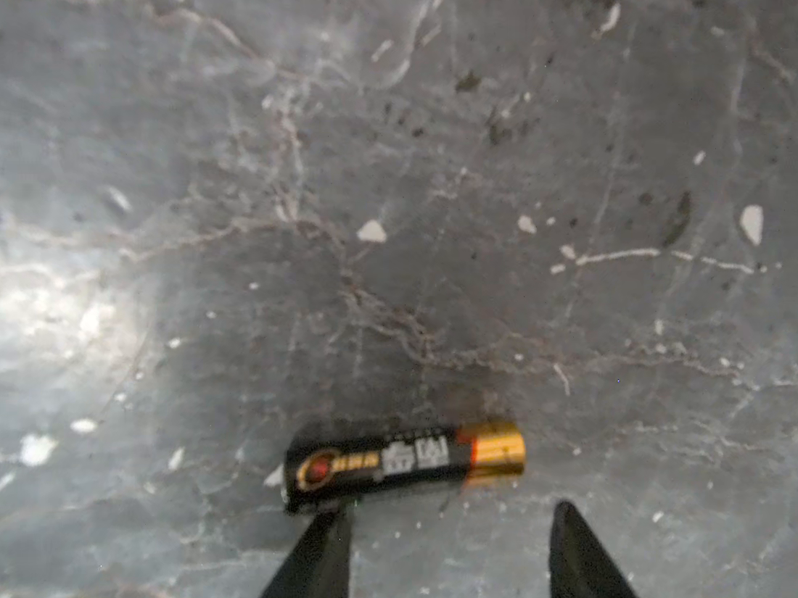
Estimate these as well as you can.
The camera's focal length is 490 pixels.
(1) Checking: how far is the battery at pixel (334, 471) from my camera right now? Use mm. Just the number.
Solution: 87
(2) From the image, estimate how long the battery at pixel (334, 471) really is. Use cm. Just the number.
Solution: 4.5
